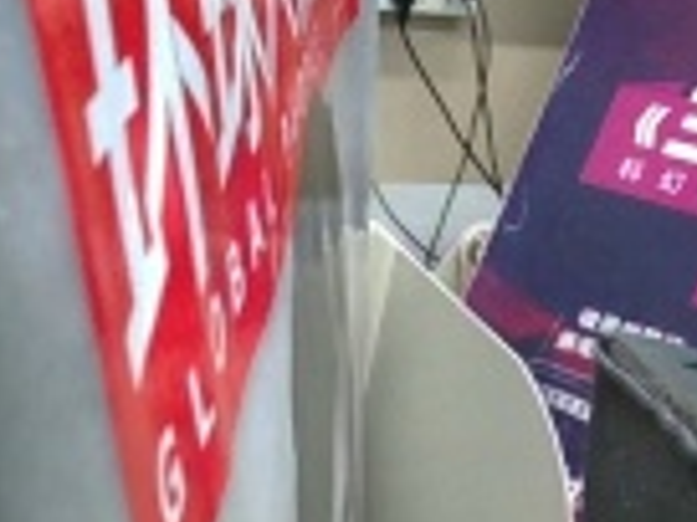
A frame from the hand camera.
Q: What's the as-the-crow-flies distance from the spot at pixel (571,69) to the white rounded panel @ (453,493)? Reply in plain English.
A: ~10.1 cm
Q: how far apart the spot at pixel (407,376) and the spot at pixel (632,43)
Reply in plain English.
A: About 8.9 cm apart.
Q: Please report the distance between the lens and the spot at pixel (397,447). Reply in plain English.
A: Its depth is about 25.4 cm.
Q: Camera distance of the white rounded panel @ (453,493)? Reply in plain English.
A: Depth: 23.9 cm.
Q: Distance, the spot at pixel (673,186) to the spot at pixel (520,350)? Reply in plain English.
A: Around 5.3 cm, point to point.
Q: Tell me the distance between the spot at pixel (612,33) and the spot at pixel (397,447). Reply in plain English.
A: ~10.5 cm
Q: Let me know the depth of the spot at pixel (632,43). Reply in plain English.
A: 25.4 cm or so.
